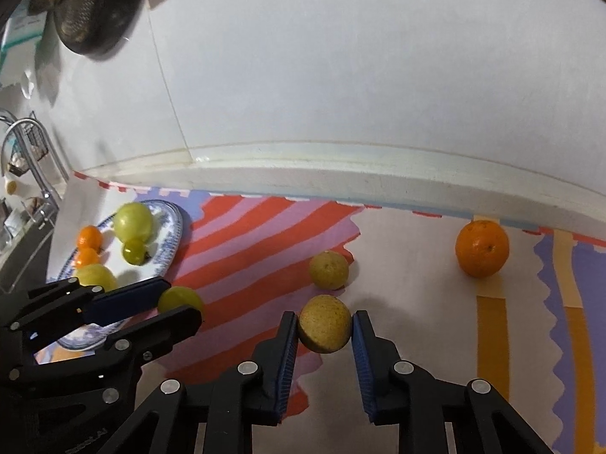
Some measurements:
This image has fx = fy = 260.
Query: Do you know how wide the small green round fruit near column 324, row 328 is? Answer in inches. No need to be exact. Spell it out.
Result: one inch
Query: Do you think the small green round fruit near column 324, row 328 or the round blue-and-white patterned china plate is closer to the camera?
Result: the small green round fruit
